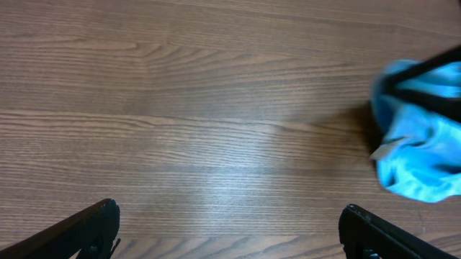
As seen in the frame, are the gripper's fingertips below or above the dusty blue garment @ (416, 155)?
The gripper's fingertips appear below the dusty blue garment @ (416, 155) in the frame.

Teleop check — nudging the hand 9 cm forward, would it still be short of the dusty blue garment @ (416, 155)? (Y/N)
Y

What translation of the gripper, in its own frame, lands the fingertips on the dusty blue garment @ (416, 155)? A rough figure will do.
It's 27 cm to the right, 11 cm down and 22 cm forward in the gripper's frame.

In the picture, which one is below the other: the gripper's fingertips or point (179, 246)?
In the picture, point (179, 246) is below the gripper's fingertips.

